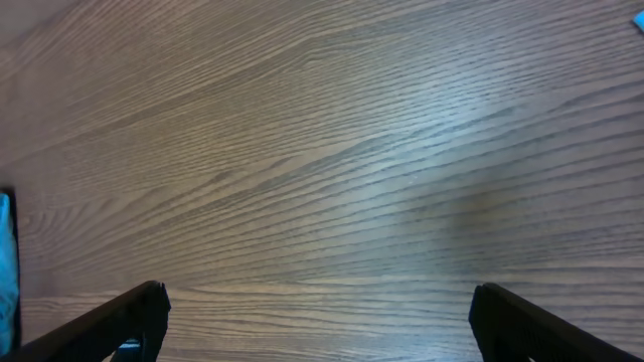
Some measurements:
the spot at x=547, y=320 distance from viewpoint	68 millimeters
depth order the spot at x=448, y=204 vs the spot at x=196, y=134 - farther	the spot at x=196, y=134
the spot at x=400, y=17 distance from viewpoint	268 millimeters
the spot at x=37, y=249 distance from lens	478 millimeters
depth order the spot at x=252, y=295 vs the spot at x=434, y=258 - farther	the spot at x=252, y=295
